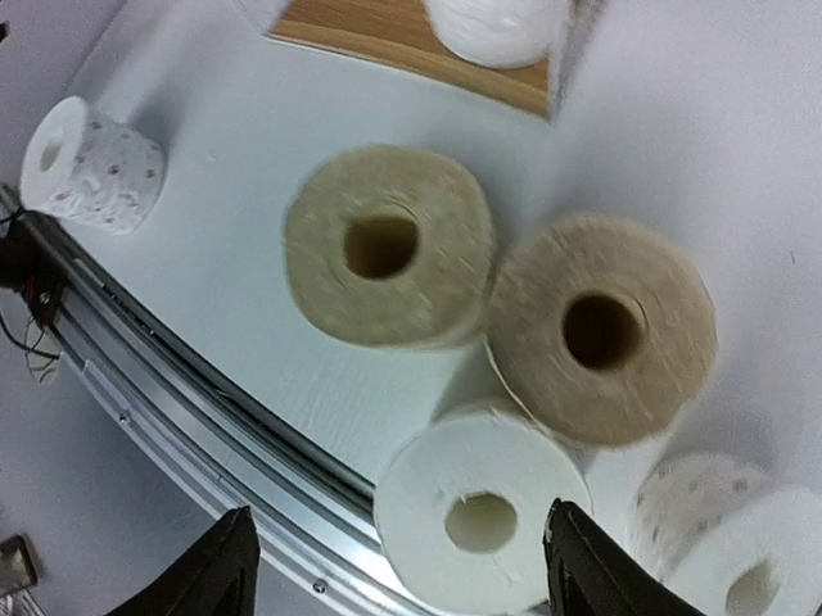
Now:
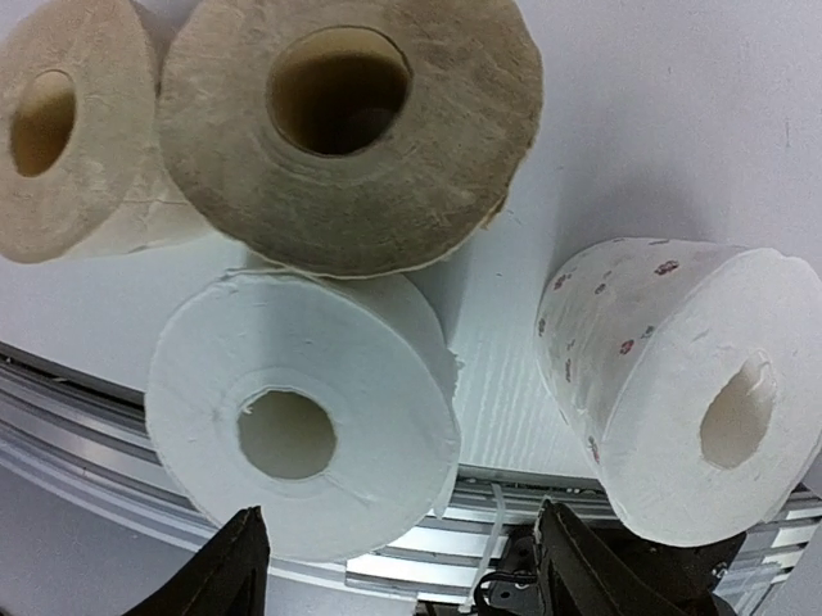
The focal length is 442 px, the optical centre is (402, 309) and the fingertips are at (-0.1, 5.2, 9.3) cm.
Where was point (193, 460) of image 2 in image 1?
[401, 518]
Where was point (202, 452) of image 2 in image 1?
[412, 515]
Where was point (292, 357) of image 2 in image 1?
[512, 477]
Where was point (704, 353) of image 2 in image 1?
[747, 545]
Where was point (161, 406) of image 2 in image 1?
[399, 476]
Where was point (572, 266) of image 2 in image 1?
[675, 466]
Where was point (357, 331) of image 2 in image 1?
[560, 475]
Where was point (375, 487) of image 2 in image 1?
[523, 572]
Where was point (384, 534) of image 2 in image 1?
[510, 606]
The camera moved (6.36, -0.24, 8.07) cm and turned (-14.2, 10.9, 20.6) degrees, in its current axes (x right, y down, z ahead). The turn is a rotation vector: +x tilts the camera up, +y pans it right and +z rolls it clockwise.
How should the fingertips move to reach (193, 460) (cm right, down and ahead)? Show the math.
Same point in image 1: (401, 518)
Lens distortion: too large to triangulate
Depth ≈ 14.3 cm
Right of the camera ≈ -7.6 cm
Down from the camera ≈ 5.5 cm
From the fingertips = (right, down, depth) − fingertips = (-7.6, 5.5, 14.3) − (-0.1, 5.2, 9.3) = (-7.5, 0.3, 5.0) cm
Between the fingers? no
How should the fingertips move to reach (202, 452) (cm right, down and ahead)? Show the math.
Same point in image 1: (412, 515)
Lens distortion: too large to triangulate
Depth ≈ 14.3 cm
Right of the camera ≈ -7.2 cm
Down from the camera ≈ 5.2 cm
From the fingertips = (right, down, depth) − fingertips = (-7.2, 5.2, 14.3) − (-0.1, 5.2, 9.3) = (-7.1, 0.0, 5.0) cm
Between the fingers? no
